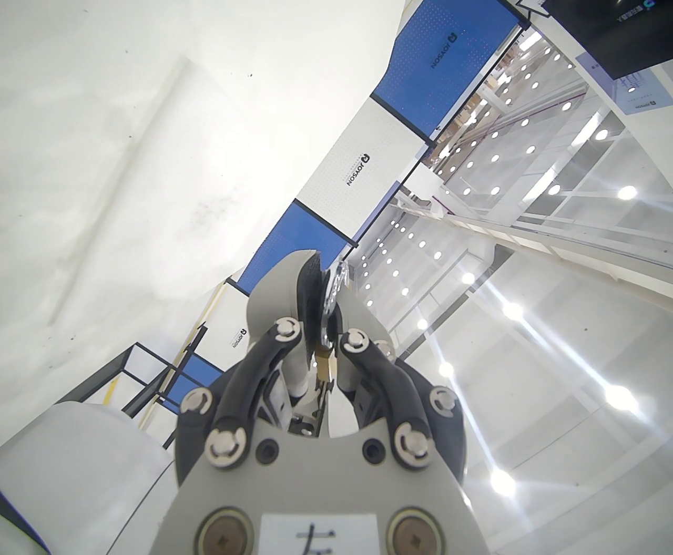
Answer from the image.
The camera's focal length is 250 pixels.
depth separation pixel 408,70 to pixel 484,466: 2.5 metres
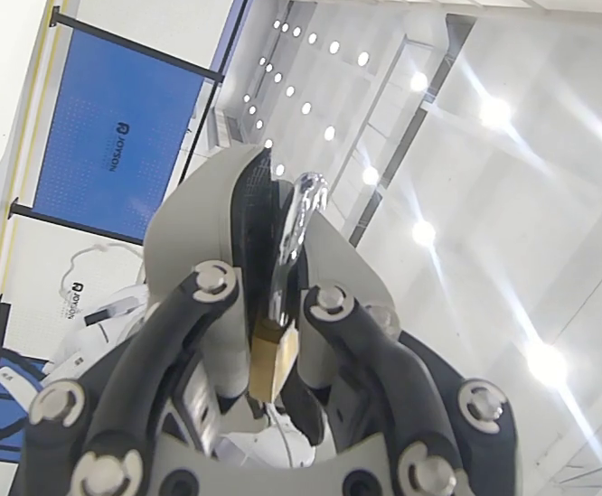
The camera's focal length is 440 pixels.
depth separation pixel 597,367 to pixel 482,122: 1.2 metres
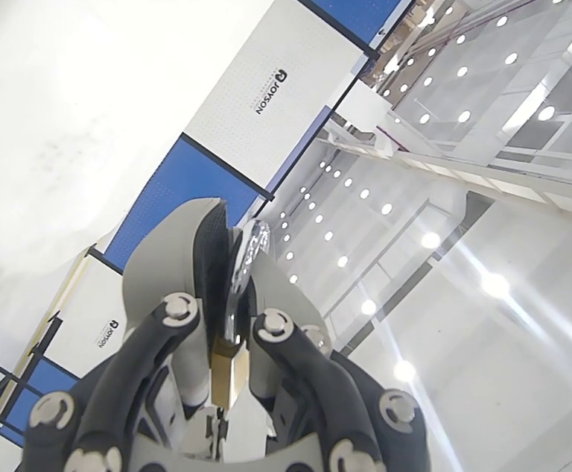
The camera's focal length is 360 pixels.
depth separation pixel 247,30 to pixel 248,176: 3.0 metres
